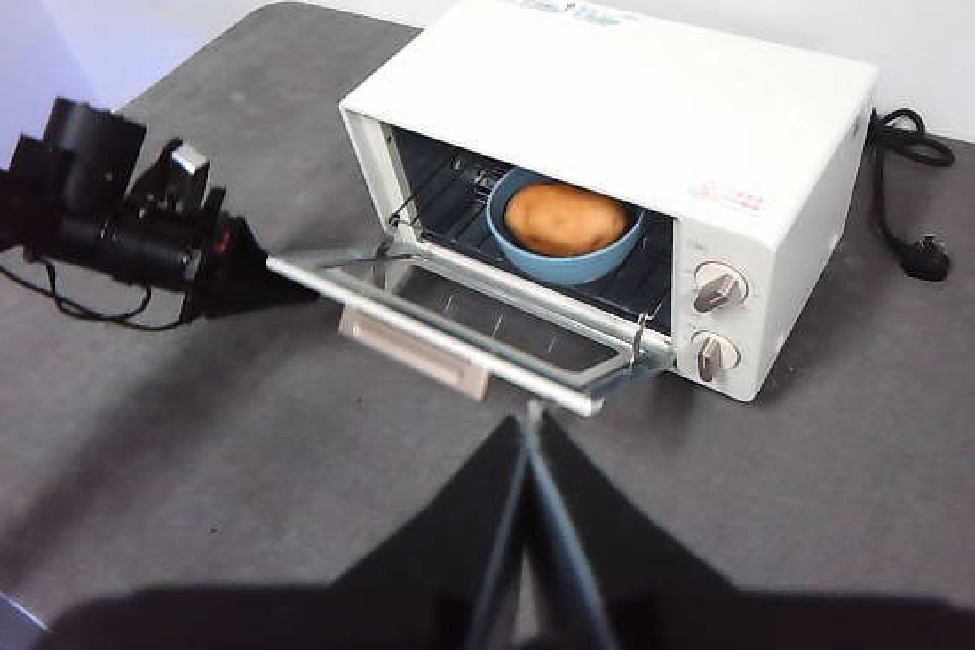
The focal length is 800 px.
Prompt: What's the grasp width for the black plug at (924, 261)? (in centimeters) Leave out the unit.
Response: 3.7

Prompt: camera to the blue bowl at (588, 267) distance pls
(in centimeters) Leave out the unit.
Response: 60.2

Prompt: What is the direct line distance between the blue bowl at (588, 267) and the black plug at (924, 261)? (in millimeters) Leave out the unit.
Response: 322

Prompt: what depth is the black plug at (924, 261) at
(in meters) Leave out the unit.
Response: 0.710

